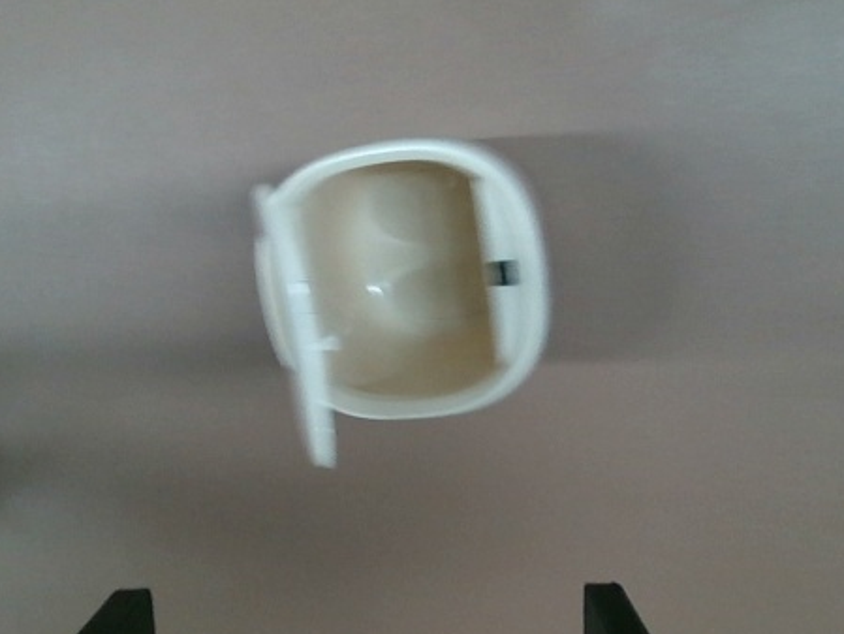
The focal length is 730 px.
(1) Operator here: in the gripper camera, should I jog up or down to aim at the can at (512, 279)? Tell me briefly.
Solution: Direction: up.
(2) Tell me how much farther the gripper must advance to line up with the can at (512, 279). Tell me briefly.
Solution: 0.180 m more.
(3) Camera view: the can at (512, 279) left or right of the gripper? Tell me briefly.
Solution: right
